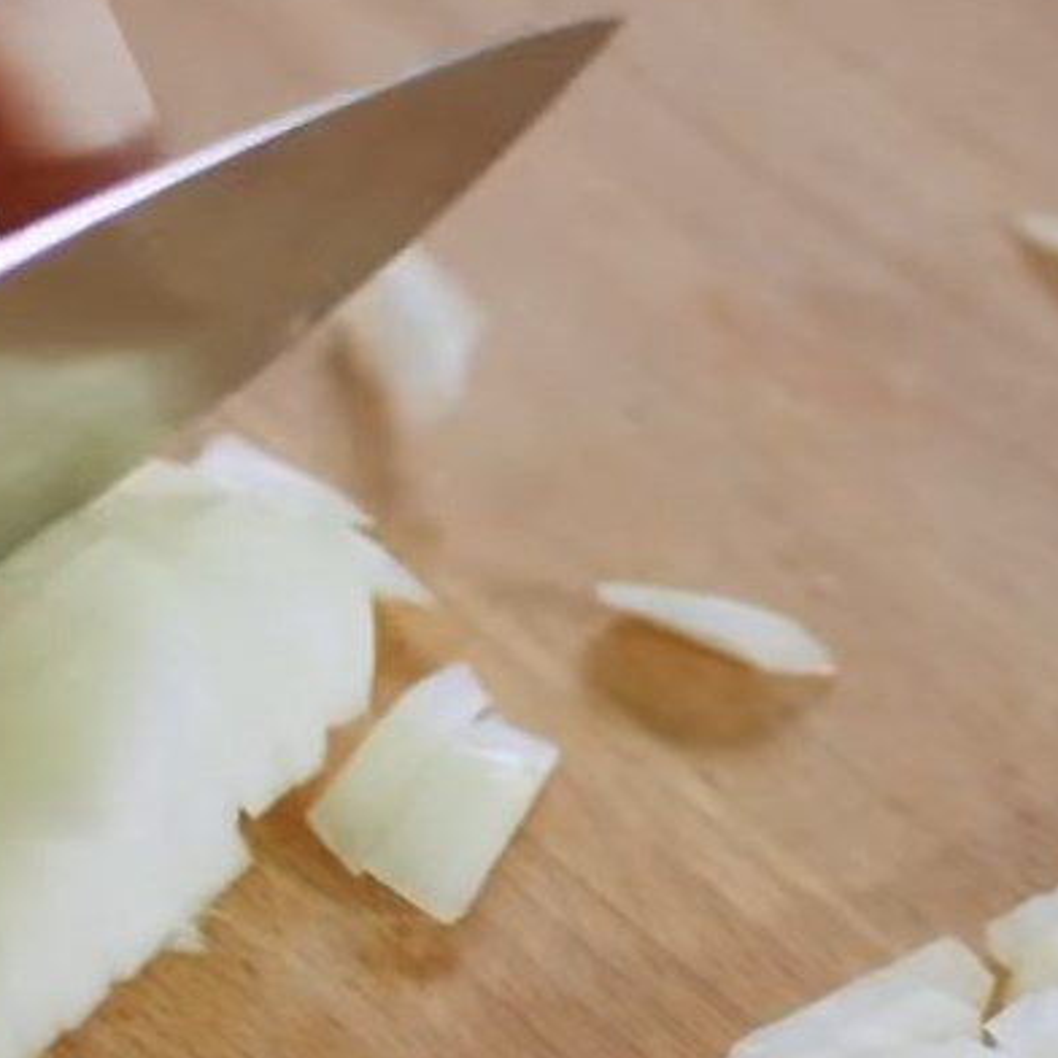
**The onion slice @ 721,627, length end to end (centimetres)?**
2.9 centimeters

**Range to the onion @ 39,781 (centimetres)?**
53.7 centimeters

